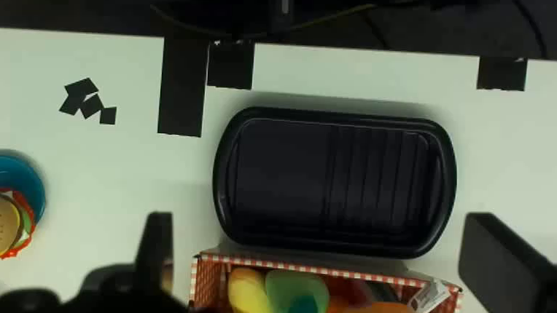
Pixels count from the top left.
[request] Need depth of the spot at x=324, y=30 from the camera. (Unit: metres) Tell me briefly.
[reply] It's roughly 1.365 m from the lens.
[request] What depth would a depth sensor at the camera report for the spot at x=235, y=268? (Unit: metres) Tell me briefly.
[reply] 0.582 m or so.
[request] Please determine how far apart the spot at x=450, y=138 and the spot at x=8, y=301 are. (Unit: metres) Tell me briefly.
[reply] roughly 0.577 m
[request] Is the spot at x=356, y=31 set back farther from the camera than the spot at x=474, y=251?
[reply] yes
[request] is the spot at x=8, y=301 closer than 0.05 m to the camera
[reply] no
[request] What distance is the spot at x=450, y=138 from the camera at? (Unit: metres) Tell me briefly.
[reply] The spot at x=450, y=138 sits about 0.623 m away.
